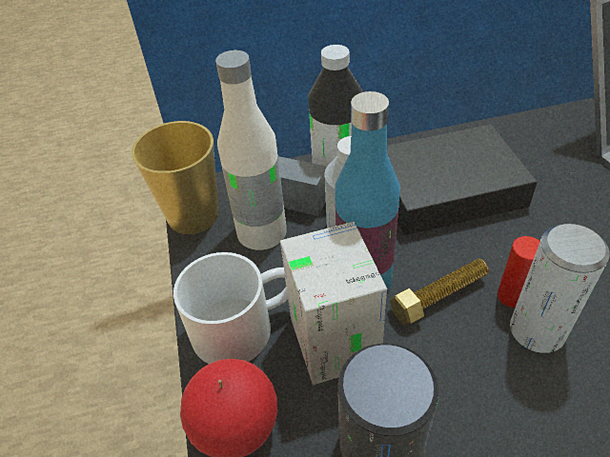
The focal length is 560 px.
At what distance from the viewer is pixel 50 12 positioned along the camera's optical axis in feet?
8.406

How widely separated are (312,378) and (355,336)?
67 mm

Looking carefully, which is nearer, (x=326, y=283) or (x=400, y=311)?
(x=326, y=283)

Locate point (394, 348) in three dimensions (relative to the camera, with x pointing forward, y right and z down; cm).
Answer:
(43.4, 6.9, 9.3)

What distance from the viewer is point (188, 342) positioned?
1.893ft

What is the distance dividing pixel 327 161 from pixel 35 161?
1475mm

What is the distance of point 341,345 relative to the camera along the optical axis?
498 millimetres

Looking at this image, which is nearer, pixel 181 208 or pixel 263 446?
pixel 263 446

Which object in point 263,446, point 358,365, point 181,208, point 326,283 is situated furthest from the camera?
point 181,208

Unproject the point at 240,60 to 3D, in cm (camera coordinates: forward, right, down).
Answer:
(50.5, -5.8, -15.1)

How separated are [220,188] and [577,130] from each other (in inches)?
19.32

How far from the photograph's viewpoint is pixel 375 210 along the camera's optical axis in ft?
1.636

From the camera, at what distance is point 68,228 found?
1.615m

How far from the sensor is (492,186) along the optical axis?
0.645 m

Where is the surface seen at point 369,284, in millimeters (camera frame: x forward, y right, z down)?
(459, 53, 46)

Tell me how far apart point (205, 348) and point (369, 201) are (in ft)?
0.688

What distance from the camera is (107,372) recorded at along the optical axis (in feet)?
4.229

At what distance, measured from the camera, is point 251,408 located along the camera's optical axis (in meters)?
0.452

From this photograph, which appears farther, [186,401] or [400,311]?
[400,311]

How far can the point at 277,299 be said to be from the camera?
577mm

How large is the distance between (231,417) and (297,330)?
0.407 ft

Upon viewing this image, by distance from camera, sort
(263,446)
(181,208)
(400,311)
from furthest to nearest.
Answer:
(181,208) → (400,311) → (263,446)

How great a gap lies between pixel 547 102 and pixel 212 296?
977 millimetres
